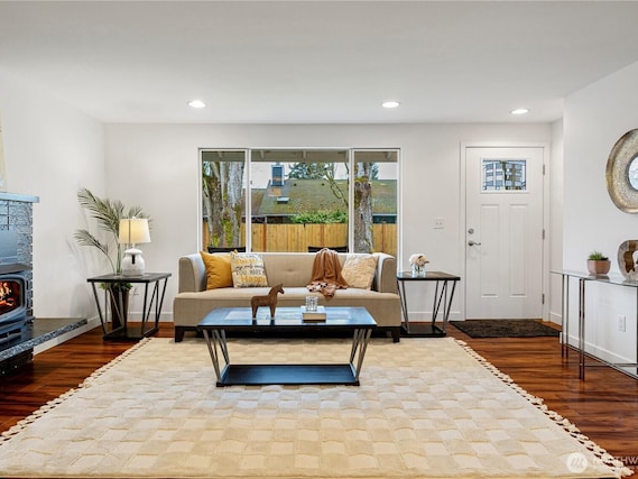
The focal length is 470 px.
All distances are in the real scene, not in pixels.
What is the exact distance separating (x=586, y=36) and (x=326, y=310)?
251 cm

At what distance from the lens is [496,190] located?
18.0 ft

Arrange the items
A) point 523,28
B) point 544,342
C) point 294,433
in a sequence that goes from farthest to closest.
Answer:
point 544,342 → point 523,28 → point 294,433

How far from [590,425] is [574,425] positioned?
92 mm

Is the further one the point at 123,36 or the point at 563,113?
the point at 563,113

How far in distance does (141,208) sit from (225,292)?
1.71m

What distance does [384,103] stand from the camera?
4.55 meters

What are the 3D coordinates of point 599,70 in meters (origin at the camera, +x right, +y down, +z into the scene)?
(2.16, -1.30, 3.64)

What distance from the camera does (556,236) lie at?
5.38 meters

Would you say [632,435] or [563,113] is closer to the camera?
[632,435]

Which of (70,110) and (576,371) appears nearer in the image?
(576,371)

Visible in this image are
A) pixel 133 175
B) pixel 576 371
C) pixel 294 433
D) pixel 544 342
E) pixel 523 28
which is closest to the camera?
pixel 294 433

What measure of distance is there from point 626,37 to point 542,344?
8.54 feet

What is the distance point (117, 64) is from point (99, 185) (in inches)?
86.6

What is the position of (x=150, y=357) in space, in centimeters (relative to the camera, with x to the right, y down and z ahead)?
(-137, 96, 380)

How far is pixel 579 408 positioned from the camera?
274 centimetres

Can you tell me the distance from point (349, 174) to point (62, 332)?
3.43 metres

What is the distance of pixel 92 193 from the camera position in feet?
16.6

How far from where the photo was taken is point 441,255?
5.46m

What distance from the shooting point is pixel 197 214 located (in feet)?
17.9

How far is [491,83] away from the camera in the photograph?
13.0 feet

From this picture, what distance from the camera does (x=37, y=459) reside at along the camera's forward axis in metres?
2.06

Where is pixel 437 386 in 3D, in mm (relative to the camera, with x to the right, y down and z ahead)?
(778, 963, 3079)
